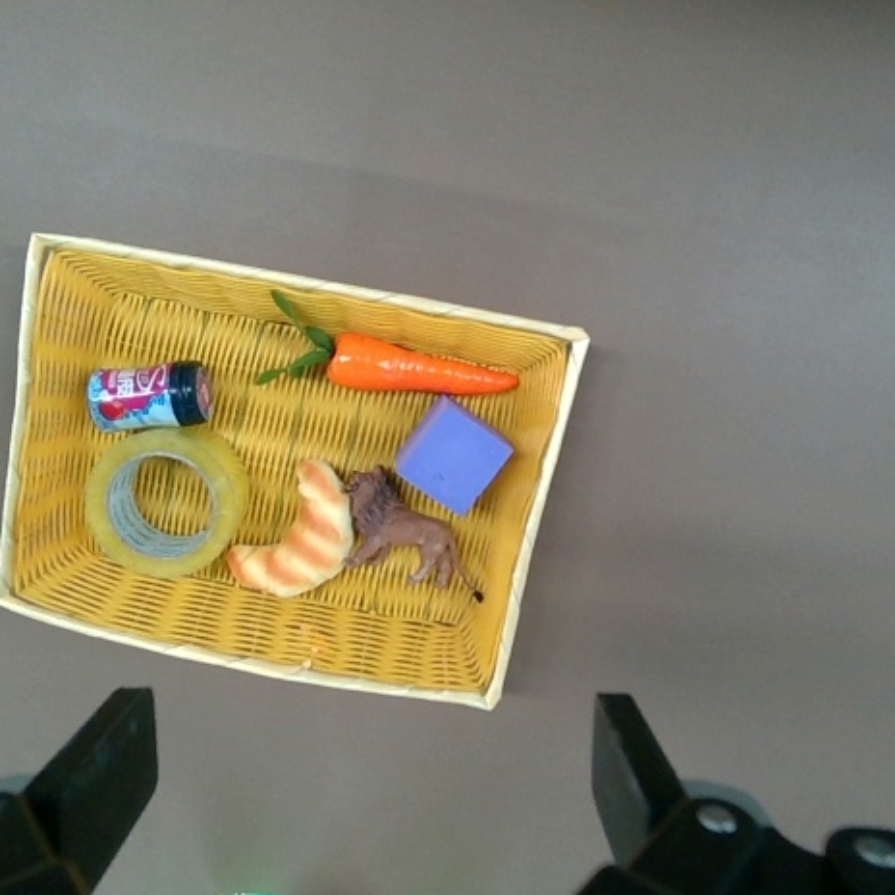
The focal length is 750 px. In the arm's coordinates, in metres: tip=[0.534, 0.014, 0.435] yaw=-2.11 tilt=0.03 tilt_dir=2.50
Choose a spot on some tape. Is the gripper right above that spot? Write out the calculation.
Tape: pixel (145, 550)
Where the gripper would land: (412, 445)
Offset right in the picture ≈ -0.202 m
Offset up in the picture ≈ -0.080 m
Picture right, in the arm's axes = (cos(yaw), sin(yaw)) = (cos(-2.11), sin(-2.11)) = (-0.513, -0.858)
Picture up, in the arm's axes = (-sin(yaw), cos(yaw)) = (0.858, -0.513)
Move = offset right × picture right + offset up × picture up = -0.202 × (-0.513, -0.858) + (-0.080) × (0.858, -0.513) = (0.035, 0.214) m
Target = tip + move = (0.534, 0.014) + (0.035, 0.214) = (0.569, 0.228) m
Length of the move = √(0.035² + 0.214²) = 0.217 m
Lined up (within 0.02 m)? 0.217 ≥ 0.02, so no
